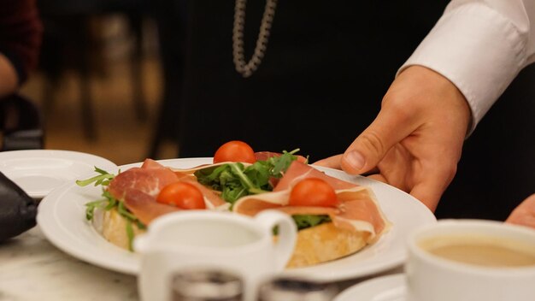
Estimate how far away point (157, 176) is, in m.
0.992
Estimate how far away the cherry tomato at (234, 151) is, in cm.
108.5
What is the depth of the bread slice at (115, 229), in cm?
95.0
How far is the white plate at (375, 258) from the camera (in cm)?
94.5
